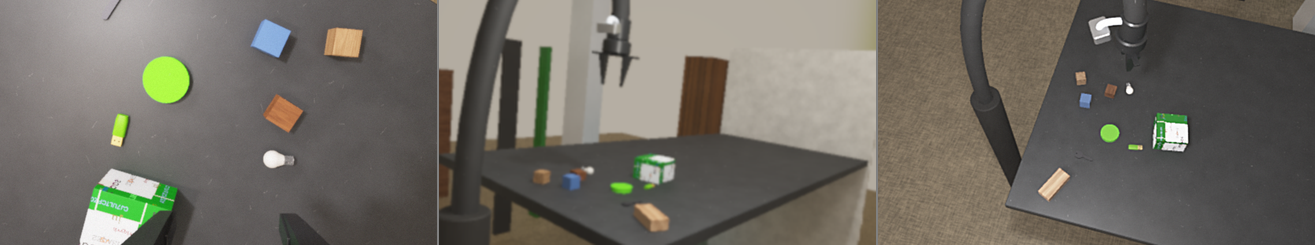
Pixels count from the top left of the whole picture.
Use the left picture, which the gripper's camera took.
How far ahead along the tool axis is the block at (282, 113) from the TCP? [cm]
Close to 24.1cm.
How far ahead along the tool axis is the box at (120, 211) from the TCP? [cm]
Close to 19.6cm.
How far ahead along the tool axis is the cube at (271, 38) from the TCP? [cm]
Close to 23.3cm.
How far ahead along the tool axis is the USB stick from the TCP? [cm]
Close to 24.8cm.
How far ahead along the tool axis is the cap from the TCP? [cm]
Close to 24.7cm.
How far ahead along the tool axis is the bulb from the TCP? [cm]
Close to 24.4cm.
